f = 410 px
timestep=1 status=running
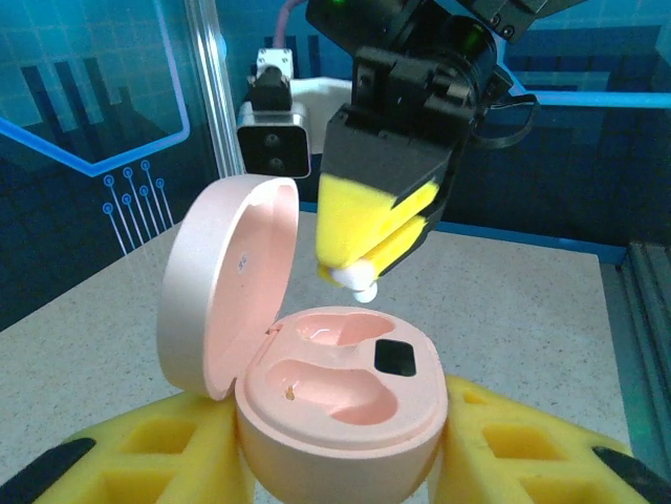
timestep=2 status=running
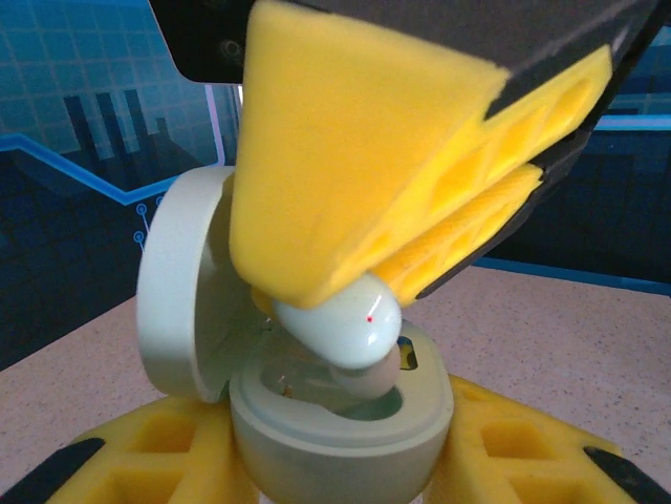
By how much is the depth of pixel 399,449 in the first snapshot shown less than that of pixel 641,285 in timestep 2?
49.8 cm.
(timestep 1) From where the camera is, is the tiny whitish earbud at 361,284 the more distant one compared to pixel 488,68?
No.
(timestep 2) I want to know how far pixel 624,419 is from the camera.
~35.4 cm.
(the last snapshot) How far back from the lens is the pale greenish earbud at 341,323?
~5.4 cm.
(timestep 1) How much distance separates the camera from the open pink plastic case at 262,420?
~6.9 cm.
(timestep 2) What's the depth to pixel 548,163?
~8.7 cm.
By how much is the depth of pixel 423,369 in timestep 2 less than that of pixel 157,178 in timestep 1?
64.3 cm.
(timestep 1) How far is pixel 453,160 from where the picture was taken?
~20.2 cm.
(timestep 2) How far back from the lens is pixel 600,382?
~39.5 cm.
